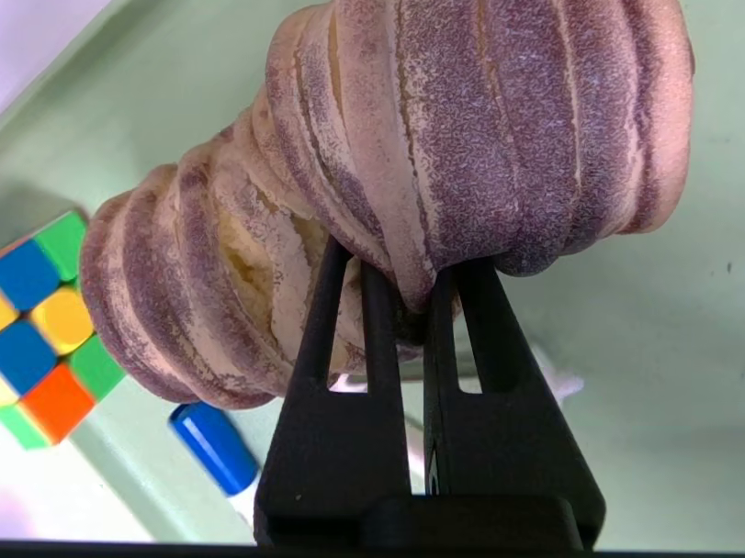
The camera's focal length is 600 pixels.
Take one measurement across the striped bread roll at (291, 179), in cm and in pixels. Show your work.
Physical size ≈ 11.9 cm
Endpoints: (80, 274), (679, 5)
Size in pixels = √((679 − 80)² + (274 − 5)²) = 657 px
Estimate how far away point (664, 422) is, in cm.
15.0
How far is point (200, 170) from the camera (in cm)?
11.5
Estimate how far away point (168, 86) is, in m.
0.165
